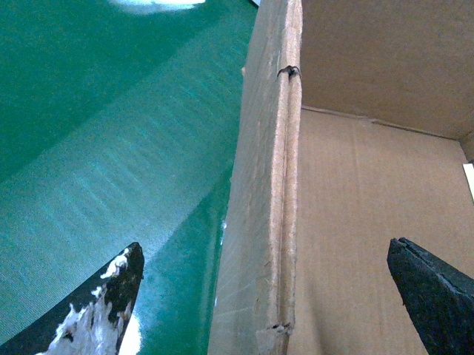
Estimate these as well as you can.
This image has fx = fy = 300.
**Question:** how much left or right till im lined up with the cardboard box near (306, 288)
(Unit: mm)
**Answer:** right by 49

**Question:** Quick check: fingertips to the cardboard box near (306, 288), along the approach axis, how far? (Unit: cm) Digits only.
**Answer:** 11.1

